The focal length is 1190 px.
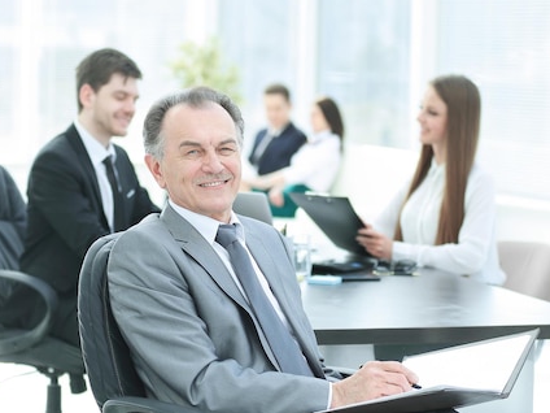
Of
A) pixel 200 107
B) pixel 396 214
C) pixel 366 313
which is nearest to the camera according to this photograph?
pixel 200 107

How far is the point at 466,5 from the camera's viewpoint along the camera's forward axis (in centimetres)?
890

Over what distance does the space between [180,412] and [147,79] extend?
960 centimetres

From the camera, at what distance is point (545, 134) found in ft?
26.9

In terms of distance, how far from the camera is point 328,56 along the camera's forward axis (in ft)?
35.6

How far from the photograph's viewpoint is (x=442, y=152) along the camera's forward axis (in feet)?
15.9

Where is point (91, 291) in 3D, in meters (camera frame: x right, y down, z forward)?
(-0.41, 0.19, 2.65)

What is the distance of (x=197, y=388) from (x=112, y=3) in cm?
954

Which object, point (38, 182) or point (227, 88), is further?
point (227, 88)

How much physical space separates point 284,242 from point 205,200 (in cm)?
33

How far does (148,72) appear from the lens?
11890 millimetres

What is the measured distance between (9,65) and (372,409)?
936 cm

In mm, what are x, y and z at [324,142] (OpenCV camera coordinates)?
(387, -498, 9242)

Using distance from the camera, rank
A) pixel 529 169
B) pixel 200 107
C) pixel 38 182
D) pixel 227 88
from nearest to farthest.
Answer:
1. pixel 200 107
2. pixel 38 182
3. pixel 529 169
4. pixel 227 88

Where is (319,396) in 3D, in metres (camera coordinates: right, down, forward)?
(0.10, 0.41, 2.56)

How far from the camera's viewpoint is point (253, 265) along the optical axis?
2.87m

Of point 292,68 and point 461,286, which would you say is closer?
point 461,286

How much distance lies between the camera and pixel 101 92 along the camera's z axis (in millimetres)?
4498

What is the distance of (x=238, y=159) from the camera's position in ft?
9.36

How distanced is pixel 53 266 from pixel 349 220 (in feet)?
3.56

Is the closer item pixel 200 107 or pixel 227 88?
pixel 200 107

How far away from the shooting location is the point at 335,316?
11.3 feet

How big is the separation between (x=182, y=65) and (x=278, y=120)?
1612 millimetres
